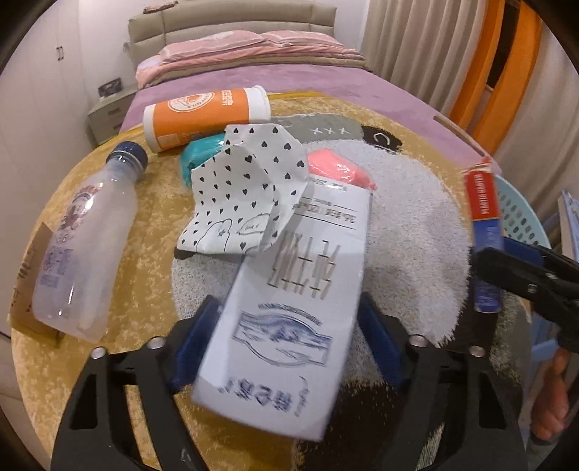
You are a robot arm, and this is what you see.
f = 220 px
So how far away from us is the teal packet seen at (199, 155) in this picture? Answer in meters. 0.151 meters
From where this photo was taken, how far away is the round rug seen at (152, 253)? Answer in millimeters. 132 millimeters
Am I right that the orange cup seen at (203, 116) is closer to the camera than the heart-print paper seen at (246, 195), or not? No
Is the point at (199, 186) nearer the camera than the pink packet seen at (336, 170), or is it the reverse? The point at (199, 186)
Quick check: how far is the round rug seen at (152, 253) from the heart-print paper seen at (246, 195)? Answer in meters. 0.083 meters
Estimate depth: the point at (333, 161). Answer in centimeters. 15.5 centimeters
